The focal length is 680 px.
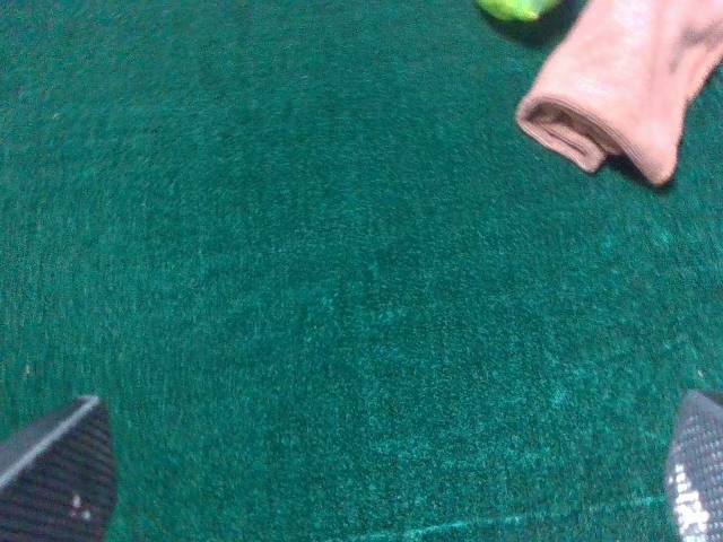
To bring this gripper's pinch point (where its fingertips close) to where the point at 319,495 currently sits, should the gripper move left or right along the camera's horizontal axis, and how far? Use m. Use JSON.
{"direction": "left", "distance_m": 0.029}

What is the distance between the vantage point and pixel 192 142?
42.6 centimetres

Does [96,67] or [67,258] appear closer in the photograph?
[67,258]

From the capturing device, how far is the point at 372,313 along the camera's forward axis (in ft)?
1.29

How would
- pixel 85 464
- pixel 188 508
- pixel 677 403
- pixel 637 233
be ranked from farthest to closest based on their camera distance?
pixel 637 233
pixel 677 403
pixel 188 508
pixel 85 464

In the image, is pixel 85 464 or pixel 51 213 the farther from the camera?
pixel 51 213

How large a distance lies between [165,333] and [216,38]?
0.654 feet

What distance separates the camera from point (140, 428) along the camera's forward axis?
0.37m

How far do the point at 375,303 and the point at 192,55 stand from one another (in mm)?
204

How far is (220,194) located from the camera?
41.5cm

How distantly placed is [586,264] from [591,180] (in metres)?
0.06

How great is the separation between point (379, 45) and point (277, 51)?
0.219ft

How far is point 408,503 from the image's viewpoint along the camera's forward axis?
1.181ft

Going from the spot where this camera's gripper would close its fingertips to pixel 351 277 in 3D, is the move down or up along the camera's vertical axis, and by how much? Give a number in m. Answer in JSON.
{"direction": "up", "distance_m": 0.029}

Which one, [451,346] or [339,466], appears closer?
[339,466]

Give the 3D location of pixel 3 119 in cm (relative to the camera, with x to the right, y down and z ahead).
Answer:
(-22.4, -9.6, 42.6)

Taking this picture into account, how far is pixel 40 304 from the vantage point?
1.272ft

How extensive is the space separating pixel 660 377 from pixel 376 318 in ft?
0.53

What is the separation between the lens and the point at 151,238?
0.40 meters

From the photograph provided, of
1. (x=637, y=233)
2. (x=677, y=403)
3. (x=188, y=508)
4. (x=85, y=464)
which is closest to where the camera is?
(x=85, y=464)

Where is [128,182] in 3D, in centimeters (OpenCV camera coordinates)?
(-14.4, -5.6, 41.5)

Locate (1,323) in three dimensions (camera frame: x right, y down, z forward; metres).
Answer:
(-0.203, 0.027, 0.384)

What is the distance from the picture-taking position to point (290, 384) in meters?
0.38

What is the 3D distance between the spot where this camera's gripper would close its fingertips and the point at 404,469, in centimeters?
25.3

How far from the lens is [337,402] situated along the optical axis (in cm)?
37.6

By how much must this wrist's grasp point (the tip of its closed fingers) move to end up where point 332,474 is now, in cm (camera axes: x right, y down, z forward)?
(-2.2, 7.5, 23.9)

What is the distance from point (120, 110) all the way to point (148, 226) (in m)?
0.08
